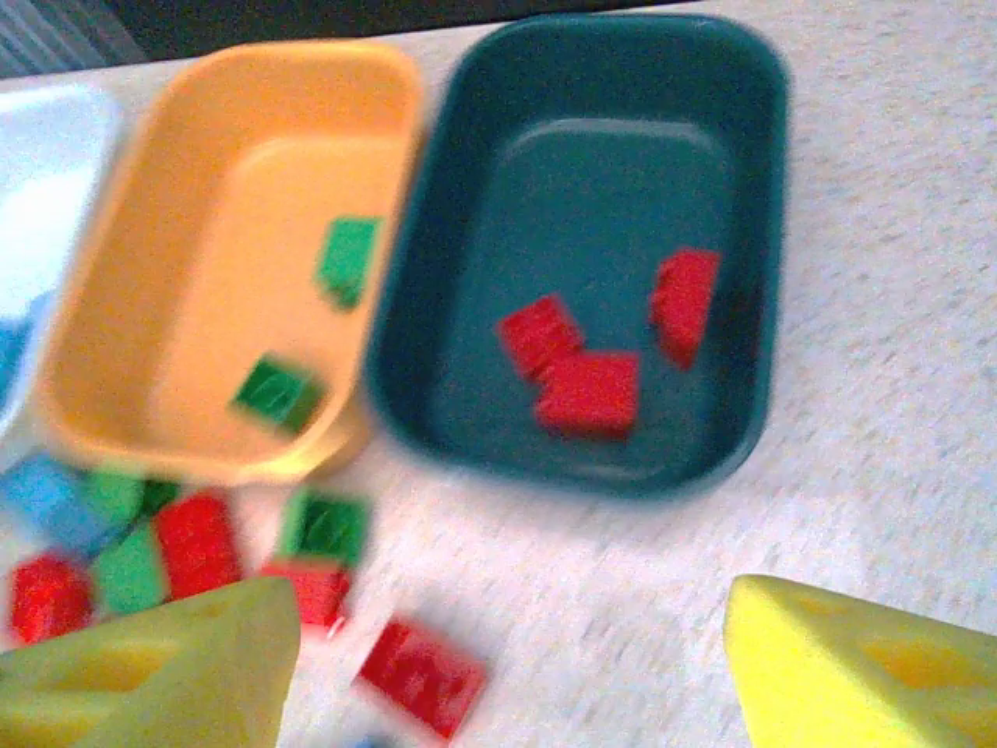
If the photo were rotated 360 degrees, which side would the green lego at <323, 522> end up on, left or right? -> Left
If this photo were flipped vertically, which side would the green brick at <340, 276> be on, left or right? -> Left
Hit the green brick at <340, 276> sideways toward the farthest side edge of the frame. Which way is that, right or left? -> Right
